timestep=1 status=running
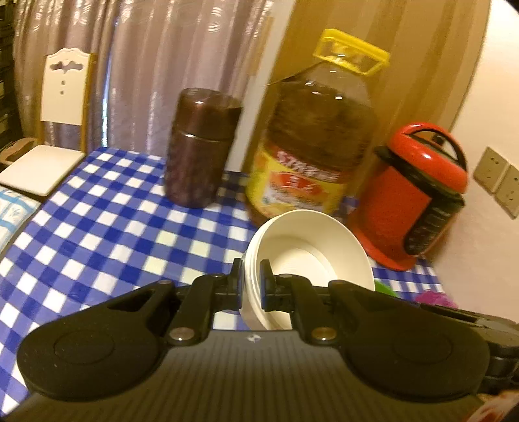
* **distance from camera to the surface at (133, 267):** 12 inches
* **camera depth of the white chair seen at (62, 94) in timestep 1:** 33 inches
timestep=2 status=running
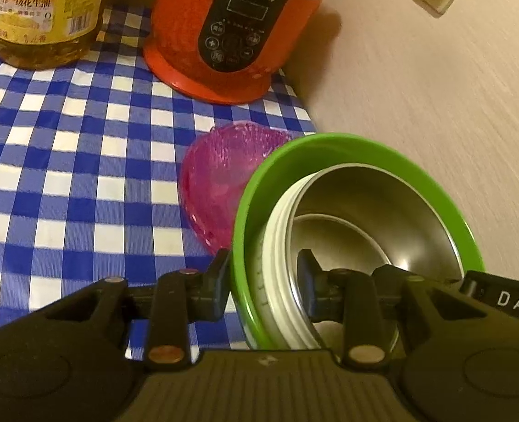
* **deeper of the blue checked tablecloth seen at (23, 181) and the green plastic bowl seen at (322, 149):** the blue checked tablecloth
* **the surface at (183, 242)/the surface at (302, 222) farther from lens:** the surface at (183, 242)
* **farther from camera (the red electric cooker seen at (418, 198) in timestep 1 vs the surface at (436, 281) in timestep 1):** the surface at (436, 281) in timestep 1
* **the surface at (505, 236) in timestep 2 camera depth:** 11 inches
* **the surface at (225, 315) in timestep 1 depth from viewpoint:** 11 inches
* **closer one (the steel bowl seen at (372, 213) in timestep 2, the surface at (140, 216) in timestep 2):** the steel bowl seen at (372, 213) in timestep 2
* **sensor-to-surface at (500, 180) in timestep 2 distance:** 11 inches
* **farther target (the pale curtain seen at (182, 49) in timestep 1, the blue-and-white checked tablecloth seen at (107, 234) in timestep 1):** the pale curtain
